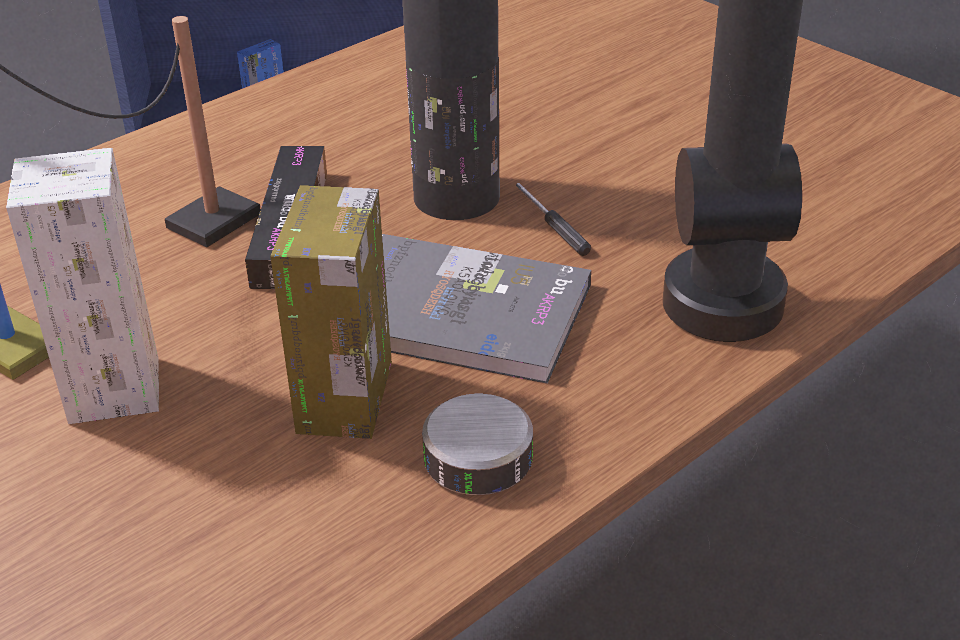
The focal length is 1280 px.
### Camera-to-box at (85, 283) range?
3.2 feet

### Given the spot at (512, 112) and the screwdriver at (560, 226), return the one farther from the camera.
the spot at (512, 112)

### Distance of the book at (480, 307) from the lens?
3.7 feet

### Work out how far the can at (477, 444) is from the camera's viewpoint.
3.2 feet

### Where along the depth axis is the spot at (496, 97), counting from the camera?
4.0 feet

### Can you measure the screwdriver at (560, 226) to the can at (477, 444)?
1.1 feet

